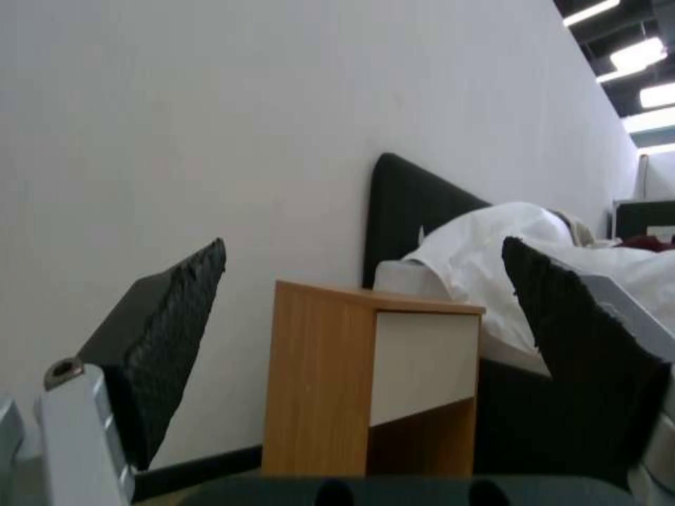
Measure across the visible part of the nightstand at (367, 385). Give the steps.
Actual size ≈ 46.5 cm
Edge pixels: (268, 378), (476, 393)
Size in the image = sqrt((476 - 268)^2 + (393 - 378)^2) = 209 px
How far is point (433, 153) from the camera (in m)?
1.414
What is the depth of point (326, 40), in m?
1.065
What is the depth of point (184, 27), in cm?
79.9
